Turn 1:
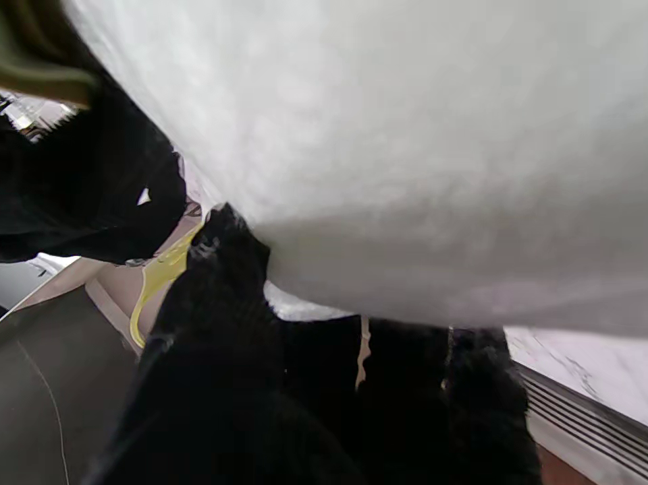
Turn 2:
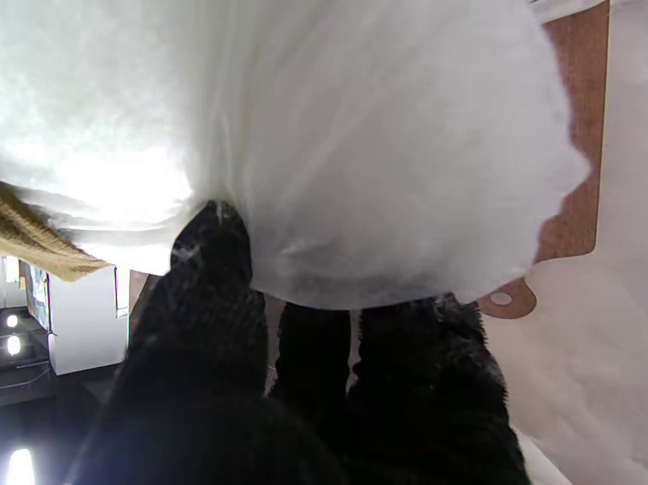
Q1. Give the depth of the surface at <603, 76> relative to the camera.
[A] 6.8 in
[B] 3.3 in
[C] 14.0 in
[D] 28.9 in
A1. [C] 14.0 in

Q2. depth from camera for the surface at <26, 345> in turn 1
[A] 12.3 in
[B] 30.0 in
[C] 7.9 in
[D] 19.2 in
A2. [B] 30.0 in

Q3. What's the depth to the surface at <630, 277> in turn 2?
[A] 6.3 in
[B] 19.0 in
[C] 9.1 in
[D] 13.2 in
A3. [D] 13.2 in

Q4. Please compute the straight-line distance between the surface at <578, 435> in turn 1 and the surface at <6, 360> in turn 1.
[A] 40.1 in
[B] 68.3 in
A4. [A] 40.1 in

